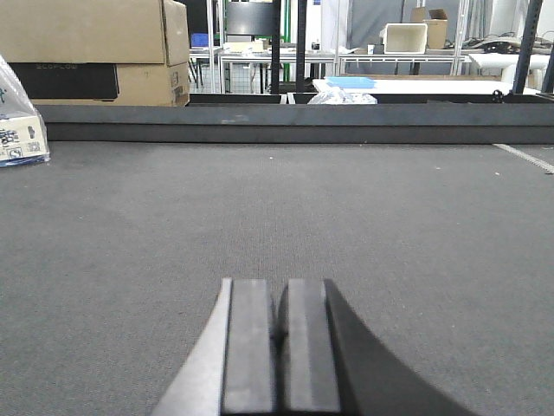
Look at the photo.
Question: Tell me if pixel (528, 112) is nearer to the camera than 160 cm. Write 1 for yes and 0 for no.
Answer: 1

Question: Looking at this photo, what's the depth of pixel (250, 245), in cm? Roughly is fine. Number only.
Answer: 49

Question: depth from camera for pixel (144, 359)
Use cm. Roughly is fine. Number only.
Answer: 32

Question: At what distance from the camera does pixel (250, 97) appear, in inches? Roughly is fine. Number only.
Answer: 67

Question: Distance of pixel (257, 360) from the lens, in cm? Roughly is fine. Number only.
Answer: 8

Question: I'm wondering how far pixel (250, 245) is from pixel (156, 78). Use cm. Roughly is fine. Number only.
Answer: 55

